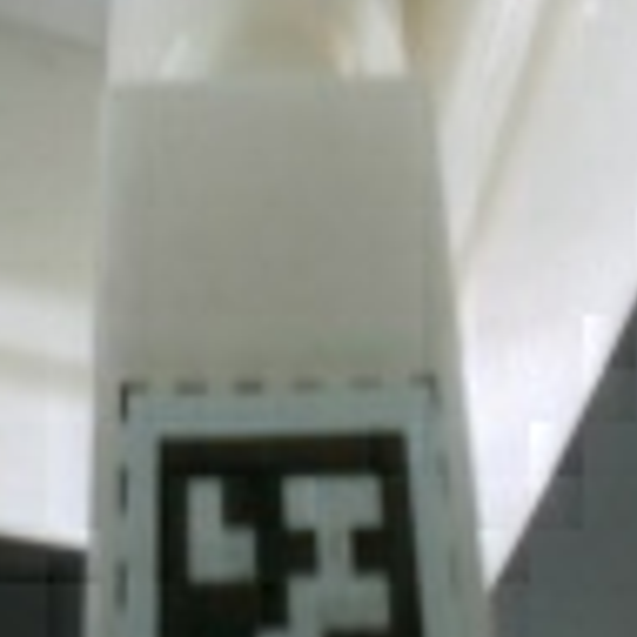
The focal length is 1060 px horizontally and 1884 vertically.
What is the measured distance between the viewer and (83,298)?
127 millimetres

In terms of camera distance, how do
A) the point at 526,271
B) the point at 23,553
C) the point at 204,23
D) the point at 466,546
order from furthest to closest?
the point at 23,553 > the point at 526,271 > the point at 204,23 > the point at 466,546

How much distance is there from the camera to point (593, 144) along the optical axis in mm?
120

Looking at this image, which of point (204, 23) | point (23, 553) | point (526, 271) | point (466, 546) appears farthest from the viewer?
point (23, 553)

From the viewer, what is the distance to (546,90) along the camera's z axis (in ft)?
0.381

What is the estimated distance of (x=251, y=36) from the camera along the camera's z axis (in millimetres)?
106

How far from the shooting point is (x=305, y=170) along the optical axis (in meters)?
0.085

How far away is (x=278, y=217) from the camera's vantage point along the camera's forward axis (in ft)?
0.274

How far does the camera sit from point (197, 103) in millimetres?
87

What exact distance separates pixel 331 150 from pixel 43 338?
0.056 meters

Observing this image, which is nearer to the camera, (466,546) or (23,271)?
(466,546)

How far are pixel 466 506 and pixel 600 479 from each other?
0.131m

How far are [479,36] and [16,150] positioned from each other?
59 mm

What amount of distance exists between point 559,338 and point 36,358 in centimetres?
6.5

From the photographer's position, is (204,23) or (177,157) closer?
(177,157)

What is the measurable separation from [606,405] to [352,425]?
0.123 m

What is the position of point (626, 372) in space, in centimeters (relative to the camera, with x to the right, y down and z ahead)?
(5.2, 0.5, 18.7)

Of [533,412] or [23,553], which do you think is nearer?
[533,412]

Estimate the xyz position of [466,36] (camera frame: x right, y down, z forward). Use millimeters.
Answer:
(15, -16, 113)

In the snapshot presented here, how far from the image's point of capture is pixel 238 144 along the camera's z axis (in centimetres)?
8.6

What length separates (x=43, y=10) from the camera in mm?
140

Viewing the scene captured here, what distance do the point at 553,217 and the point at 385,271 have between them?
0.047m

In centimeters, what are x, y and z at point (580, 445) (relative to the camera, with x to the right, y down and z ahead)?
(4.7, 1.3, 19.6)
